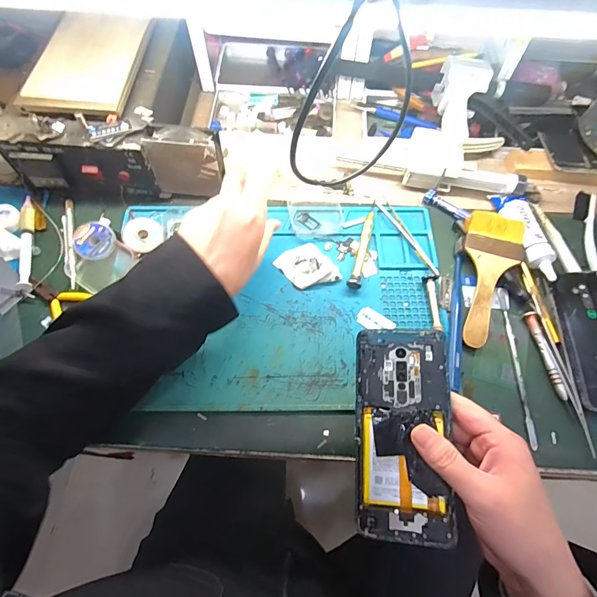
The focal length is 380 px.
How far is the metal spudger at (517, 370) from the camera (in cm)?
40.0
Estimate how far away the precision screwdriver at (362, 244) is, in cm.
44.9
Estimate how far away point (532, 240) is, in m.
0.439
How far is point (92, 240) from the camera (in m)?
0.441
